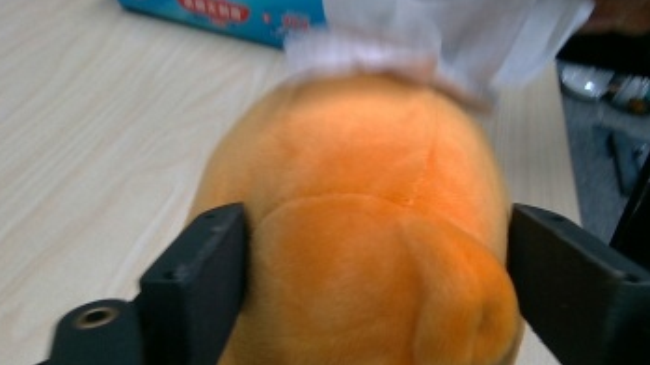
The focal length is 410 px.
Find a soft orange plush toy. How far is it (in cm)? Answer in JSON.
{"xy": [375, 341], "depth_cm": 7.6}
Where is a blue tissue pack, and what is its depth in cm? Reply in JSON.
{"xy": [254, 10], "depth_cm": 29.9}
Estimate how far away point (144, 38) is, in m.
0.31
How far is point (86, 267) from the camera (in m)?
0.19
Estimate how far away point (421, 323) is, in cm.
7.5
